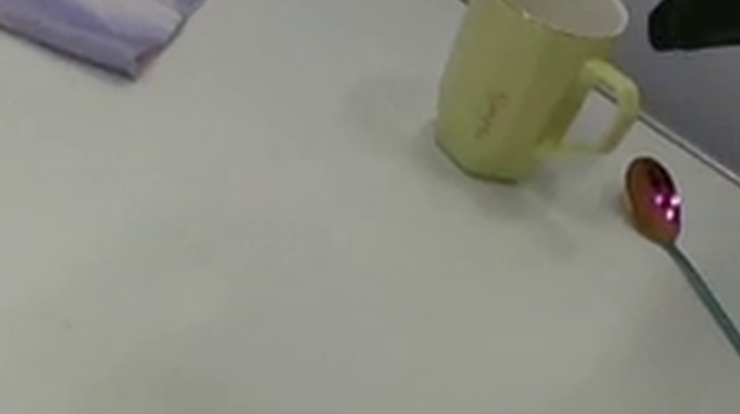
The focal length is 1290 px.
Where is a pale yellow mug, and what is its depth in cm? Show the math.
Position in the image: (527, 67)
Edge pixels: (454, 46), (638, 108)
Apparent size = sqrt((638 - 454)^2 + (108 - 46)^2) = 194 px
Physical size ≈ 10.8 cm
Distance from the camera = focal length * physical size / apparent size = 1290 * 10.8 / 194 = 71.8 cm
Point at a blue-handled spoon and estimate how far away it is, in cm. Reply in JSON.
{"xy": [702, 297], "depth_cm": 72.9}
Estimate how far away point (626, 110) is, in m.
0.667
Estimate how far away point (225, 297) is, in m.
0.595
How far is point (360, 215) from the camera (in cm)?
67.3
